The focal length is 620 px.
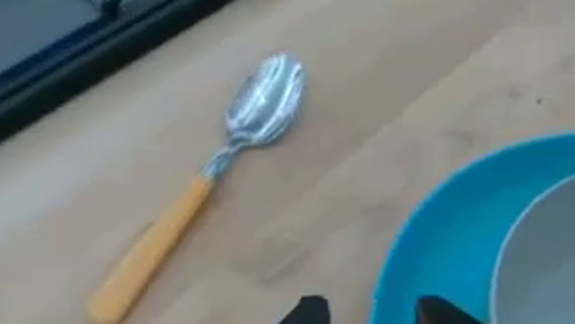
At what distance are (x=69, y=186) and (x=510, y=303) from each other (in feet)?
0.81

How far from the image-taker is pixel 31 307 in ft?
1.02

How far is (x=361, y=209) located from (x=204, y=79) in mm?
144

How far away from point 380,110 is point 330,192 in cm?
7.1

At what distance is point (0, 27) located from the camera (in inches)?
74.09

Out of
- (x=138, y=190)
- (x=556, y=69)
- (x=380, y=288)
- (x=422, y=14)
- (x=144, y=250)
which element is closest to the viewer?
(x=380, y=288)

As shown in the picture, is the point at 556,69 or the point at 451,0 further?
the point at 451,0

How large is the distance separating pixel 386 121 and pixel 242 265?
129 mm

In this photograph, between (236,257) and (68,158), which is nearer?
(236,257)

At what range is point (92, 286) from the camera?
0.32 meters

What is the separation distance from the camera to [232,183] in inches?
14.01

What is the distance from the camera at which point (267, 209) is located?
1.123 feet

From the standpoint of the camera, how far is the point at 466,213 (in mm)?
303

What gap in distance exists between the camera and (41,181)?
0.36m

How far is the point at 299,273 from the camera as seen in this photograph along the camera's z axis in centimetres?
31.5

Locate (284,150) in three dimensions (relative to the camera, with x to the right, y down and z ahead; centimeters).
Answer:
(-0.1, -0.6, 37.0)

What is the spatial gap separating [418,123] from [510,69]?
0.258 ft

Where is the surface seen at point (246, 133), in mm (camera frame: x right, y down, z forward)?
(-24, -16, 369)

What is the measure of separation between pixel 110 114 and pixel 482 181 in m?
0.23

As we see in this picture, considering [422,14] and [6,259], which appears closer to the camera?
[6,259]

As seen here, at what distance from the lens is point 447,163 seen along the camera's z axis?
1.167 ft

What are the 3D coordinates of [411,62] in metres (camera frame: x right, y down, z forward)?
(0.082, -0.065, 0.413)

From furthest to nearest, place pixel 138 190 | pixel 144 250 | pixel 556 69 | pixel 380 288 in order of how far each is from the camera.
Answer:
pixel 556 69 → pixel 138 190 → pixel 144 250 → pixel 380 288
